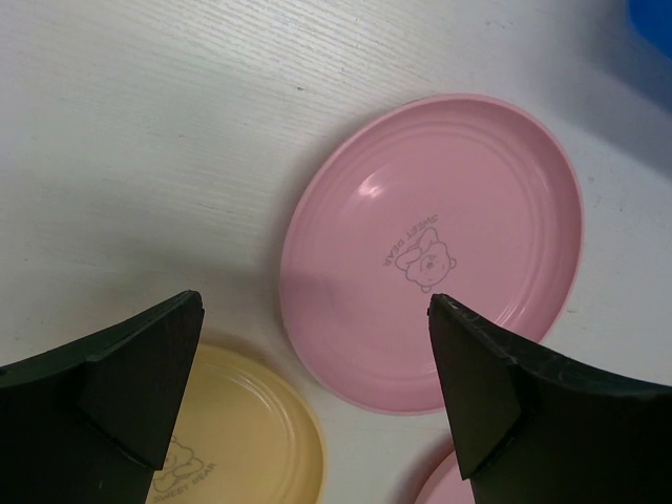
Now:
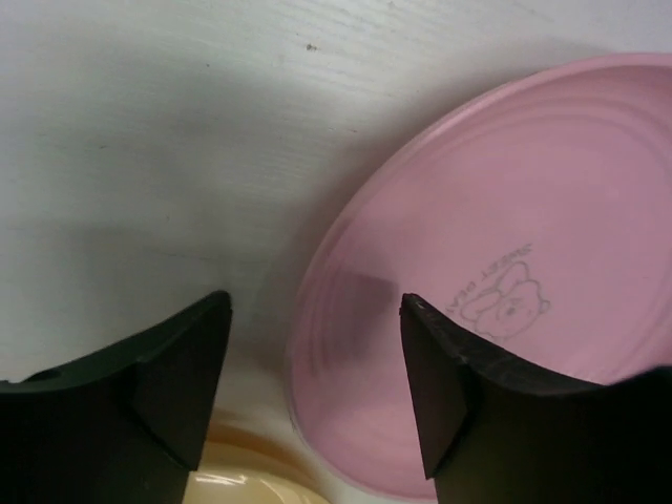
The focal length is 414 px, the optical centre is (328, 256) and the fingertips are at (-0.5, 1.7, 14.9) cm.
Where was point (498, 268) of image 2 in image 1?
[417, 230]
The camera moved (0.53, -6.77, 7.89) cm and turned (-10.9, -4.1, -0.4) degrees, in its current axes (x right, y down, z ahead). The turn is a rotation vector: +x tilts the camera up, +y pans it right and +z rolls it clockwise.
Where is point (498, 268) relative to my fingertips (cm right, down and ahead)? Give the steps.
In image 1: (417, 230)
Lens distortion: small
Without the rotation = (417, 230) rotated by (10.9, 4.1, 0.4) degrees = (452, 148)
Disparity in y = 148 - 268 = -120 px
Pixels from centre = 148 - 256 = -108 px
Depth = (focal length × move down - pixels from centre × move ahead) / disparity = (414 × (-6.77) - (-108) × 7.89) / (-120) = (-2802.78 - (-852.12)) / (-120) = -1950.66 / (-120) = 16.3 cm
Right of the camera = (x - centre x) × depth / focal length = (498 - 328) × 16.3 / 414 = 6.7 cm
Down from the camera = (y - centre y) × depth / focal length = (268 - 256) × 16.3 / 414 = 0.5 cm
From the fingertips = (right, down, depth) - fingertips = (6.7, 0.5, 16.3) - (-0.5, 1.7, 14.9) = (7.2, -1.2, 1.4) cm
If I closed now, would that point be between the fingertips? no
